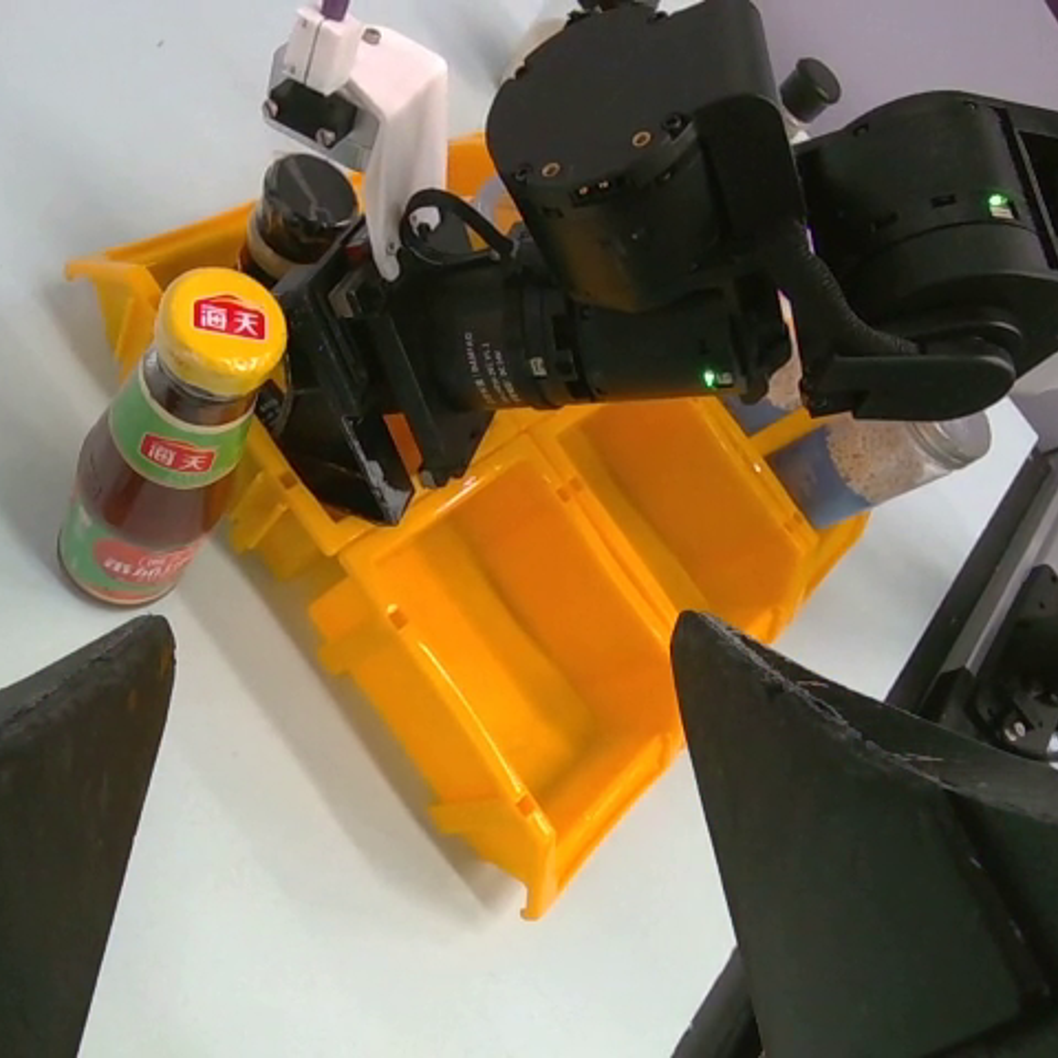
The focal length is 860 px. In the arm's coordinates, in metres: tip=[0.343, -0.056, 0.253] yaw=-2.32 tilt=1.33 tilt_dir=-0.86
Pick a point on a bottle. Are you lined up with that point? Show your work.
Bottle: pixel (162, 452)
Where the gripper would land if lowered straight down: (175, 804)
Gap right in the picture ≈ -0.038 m
Gap up in the picture ≈ 0.083 m
Picture right, in the arm's axes = (cos(yaw), sin(yaw)) = (cos(-2.32), sin(-2.32)) = (-0.681, -0.732)
Picture up, in the arm's axes = (-sin(yaw), cos(yaw)) = (0.732, -0.681)
Move = gap right · picture right + gap up · picture up = -0.038 · (-0.681, -0.732) + 0.083 · (0.732, -0.681) = (0.087, -0.029) m
Target = tip + move = (0.343, -0.056) + (0.087, -0.029) = (0.430, -0.085) m
Length of the move = √(0.087² + (-0.029)²) = 0.092 m
Lined up (within 0.02 m)? 0.092 ≥ 0.02, so no
